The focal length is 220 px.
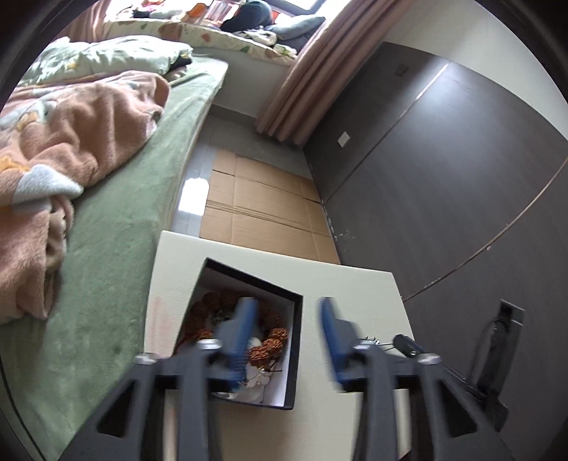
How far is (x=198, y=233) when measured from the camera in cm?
78.6

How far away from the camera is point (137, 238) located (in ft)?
0.707

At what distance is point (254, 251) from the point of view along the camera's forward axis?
29.4 cm

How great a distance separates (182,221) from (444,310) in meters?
1.008

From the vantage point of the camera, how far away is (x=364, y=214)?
996mm

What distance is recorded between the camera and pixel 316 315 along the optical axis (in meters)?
0.285

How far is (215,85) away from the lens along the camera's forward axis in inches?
26.53

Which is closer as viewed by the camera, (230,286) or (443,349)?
(230,286)

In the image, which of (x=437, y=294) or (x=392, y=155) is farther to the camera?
(x=392, y=155)

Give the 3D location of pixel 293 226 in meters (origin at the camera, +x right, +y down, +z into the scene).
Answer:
(0.036, -0.102, 1.073)

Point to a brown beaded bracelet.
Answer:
[273,340]

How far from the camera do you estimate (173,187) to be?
33.9 centimetres

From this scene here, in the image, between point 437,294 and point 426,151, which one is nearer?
point 437,294

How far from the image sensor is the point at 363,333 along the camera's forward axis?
30.5 cm

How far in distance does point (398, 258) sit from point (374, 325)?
0.560 meters

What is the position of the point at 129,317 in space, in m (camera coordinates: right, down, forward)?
(-0.155, 0.070, 0.167)

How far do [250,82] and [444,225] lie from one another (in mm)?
1457

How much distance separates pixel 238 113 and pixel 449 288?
1.655 metres
